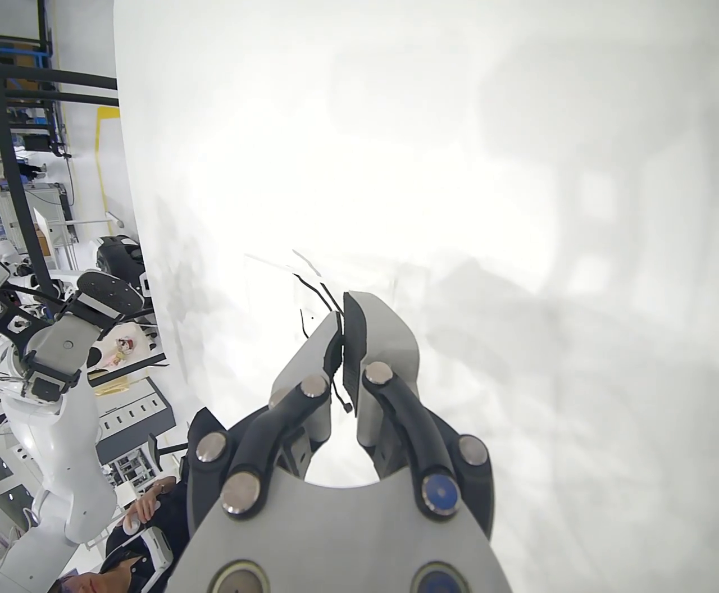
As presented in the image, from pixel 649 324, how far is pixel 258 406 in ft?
1.14

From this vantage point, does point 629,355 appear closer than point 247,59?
Yes

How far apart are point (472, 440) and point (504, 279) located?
0.08 metres

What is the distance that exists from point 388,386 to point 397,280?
0.09m

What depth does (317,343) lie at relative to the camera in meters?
0.10

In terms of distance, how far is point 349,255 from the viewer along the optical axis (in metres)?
0.18

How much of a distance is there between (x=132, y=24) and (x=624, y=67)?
0.46 metres

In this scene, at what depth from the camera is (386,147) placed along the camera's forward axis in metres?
0.14

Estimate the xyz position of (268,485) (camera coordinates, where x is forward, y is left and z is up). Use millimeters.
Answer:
(58, 18, -40)

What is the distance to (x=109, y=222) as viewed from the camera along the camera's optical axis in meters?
2.49

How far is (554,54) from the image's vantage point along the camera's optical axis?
91mm

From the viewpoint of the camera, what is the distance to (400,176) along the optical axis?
14.2 centimetres

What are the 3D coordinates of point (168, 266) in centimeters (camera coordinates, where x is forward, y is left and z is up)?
(39.7, 26.9, 4.6)

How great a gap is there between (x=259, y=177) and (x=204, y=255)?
144 mm

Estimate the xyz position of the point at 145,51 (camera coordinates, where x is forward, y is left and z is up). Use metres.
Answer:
(0.274, 0.228, 0.275)

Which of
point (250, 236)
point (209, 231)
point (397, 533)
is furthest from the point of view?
point (209, 231)

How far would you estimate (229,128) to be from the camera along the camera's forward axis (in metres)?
0.22

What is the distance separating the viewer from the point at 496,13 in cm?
9.7

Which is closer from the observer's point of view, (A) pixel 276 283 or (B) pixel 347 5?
(B) pixel 347 5

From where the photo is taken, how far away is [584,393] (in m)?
0.12

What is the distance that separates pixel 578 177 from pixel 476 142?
0.04m

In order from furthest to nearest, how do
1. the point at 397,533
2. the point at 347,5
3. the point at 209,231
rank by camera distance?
the point at 209,231, the point at 347,5, the point at 397,533
